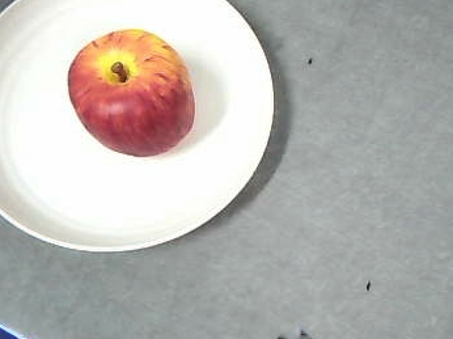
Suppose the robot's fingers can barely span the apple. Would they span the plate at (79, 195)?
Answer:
no
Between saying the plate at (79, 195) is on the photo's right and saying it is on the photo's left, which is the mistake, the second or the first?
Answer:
the first
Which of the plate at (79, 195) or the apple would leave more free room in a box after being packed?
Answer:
the apple
